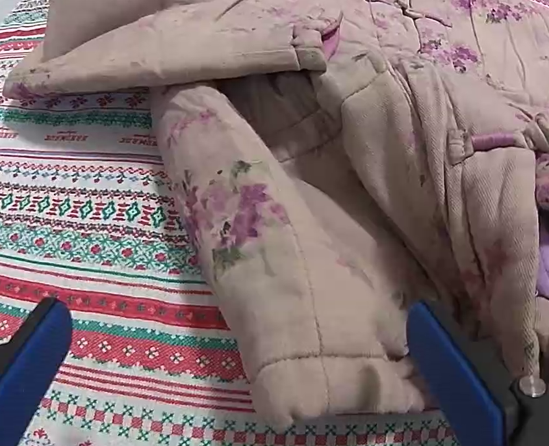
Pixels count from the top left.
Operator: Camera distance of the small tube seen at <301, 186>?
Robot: Small tube not found.
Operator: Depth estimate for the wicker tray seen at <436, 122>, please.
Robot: Not visible.
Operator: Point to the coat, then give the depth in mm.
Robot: <384, 145>, 211 mm
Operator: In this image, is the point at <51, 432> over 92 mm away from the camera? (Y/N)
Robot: Y.
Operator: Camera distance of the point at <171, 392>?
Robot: 192 mm.
